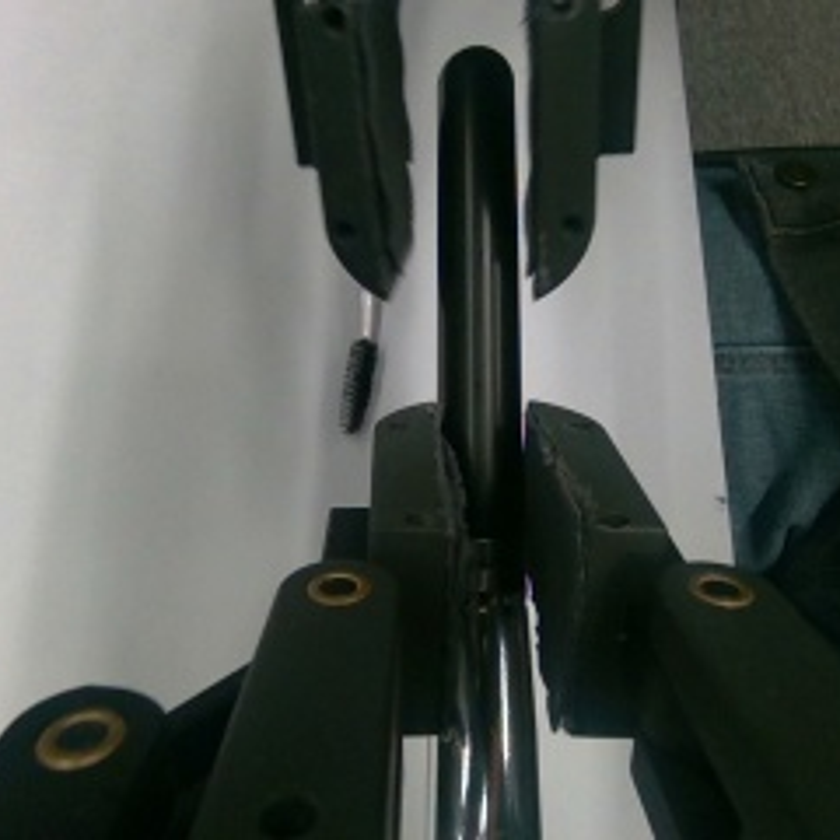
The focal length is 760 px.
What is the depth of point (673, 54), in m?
0.232
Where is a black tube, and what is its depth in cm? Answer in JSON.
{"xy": [474, 134], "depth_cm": 9.8}
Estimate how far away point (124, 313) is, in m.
0.222
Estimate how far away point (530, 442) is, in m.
0.090
